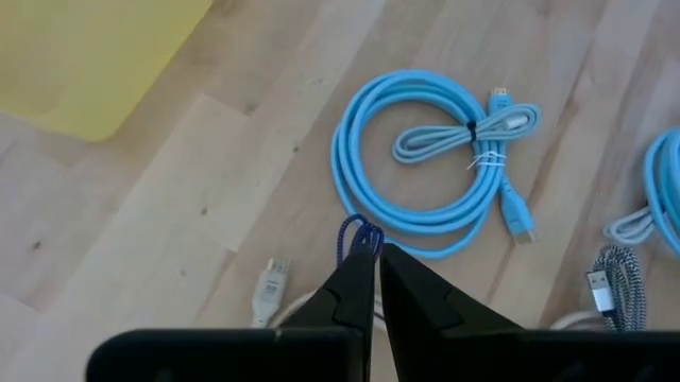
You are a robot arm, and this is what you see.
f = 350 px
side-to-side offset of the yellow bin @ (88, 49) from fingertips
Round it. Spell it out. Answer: Eight inches to the left
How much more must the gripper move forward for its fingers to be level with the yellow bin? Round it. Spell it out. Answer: Seven inches
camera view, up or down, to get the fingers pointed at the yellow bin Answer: Up
